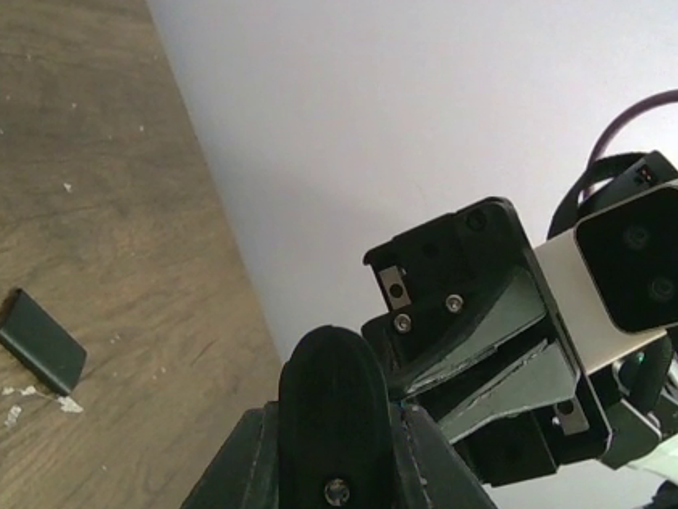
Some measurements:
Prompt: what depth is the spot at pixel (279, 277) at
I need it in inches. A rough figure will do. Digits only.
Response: 33

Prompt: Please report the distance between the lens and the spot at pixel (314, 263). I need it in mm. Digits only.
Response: 841

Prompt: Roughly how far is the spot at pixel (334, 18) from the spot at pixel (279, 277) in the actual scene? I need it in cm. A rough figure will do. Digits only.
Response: 34

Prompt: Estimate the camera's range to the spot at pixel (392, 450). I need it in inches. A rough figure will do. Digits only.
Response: 3

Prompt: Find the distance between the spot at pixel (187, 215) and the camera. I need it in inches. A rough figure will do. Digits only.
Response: 26

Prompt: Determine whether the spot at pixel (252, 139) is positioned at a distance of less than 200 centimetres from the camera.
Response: Yes.

